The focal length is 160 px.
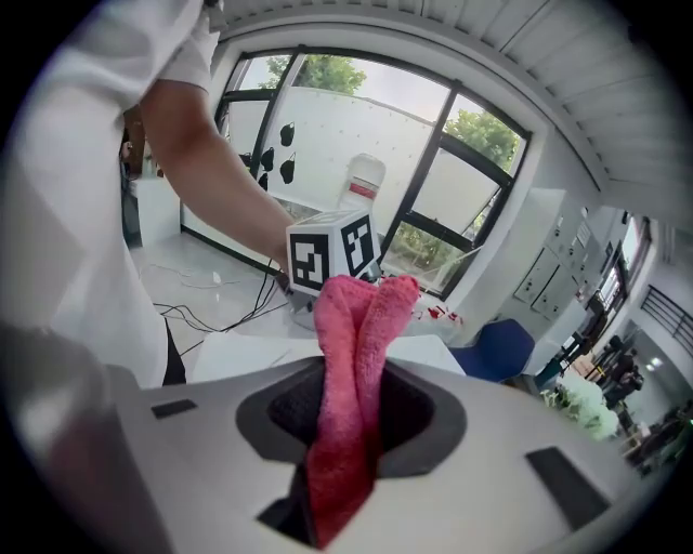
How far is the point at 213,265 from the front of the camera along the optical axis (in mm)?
1548

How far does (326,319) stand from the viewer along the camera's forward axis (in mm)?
97

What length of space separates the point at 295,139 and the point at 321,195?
2.318 feet

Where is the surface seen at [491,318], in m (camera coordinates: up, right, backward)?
(-0.352, 1.110, -1.056)

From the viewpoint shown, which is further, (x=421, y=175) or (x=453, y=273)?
(x=453, y=273)

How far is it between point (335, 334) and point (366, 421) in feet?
0.19

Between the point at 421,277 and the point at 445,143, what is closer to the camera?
the point at 445,143

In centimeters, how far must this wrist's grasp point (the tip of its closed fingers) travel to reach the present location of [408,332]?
122.7

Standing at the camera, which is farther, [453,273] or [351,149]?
[453,273]

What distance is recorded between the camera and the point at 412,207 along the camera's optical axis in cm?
149.6

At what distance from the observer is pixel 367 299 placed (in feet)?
0.34

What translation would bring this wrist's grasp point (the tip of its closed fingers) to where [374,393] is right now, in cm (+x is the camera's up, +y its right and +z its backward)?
(-1.5, 1.9, 2.6)

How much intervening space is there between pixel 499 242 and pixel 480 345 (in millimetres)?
954

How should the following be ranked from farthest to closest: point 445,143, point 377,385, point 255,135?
point 255,135, point 445,143, point 377,385

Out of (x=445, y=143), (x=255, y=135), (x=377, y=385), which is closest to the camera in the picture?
(x=377, y=385)

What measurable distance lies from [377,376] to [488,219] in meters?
2.01

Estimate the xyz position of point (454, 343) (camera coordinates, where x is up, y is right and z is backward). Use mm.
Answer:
(-643, 949, -1318)

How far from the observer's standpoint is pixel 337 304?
0.329ft

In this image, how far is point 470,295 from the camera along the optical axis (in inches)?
54.95

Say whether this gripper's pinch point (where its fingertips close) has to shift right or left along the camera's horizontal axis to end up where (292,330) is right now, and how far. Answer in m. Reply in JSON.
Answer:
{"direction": "left", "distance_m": 0.514}

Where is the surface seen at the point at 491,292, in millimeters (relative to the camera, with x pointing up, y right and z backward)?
(-152, 1179, -1144)

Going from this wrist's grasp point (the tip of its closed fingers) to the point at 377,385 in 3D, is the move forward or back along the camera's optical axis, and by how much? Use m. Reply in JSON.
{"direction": "back", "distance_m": 0.024}

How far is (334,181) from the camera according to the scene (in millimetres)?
1544

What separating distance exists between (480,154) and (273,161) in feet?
7.13

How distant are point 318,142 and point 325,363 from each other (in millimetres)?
1958

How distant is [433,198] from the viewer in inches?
57.08

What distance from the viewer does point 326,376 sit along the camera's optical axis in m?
0.09
